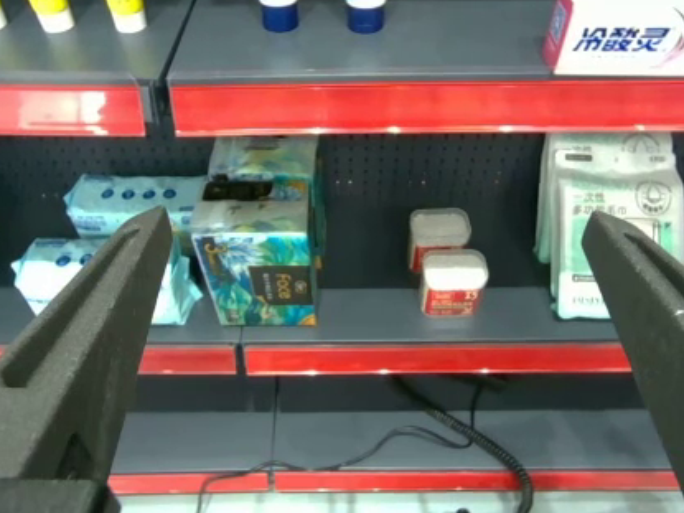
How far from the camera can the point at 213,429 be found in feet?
3.259

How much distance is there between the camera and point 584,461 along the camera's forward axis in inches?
38.65

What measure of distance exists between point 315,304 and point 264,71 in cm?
36.0

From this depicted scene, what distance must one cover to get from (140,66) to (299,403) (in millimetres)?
740

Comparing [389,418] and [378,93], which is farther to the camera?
[389,418]

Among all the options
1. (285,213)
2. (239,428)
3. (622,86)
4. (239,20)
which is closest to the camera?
(622,86)

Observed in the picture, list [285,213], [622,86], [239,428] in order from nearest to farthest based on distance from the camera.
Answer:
1. [622,86]
2. [285,213]
3. [239,428]

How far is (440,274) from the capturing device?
0.695 m

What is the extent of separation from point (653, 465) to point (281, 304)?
0.779 meters

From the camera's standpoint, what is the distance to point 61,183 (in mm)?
812

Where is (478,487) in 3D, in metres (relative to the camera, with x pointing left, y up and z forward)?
(-0.251, -0.423, 0.987)

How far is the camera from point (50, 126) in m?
0.435

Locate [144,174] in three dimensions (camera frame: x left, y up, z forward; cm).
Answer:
(29.7, 12.4, 80.7)

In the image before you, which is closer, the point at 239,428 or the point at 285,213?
the point at 285,213

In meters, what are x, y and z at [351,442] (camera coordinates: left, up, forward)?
(-0.019, -0.340, 0.986)

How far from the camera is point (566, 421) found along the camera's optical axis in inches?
40.19

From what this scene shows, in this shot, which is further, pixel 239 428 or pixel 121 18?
pixel 239 428

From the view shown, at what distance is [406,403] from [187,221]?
1.844 feet

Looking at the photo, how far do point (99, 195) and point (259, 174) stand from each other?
26.1 centimetres

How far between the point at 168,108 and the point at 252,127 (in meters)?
0.071

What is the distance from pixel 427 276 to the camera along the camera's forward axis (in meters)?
0.694

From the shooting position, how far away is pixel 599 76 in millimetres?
426

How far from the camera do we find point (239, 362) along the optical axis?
0.714 m
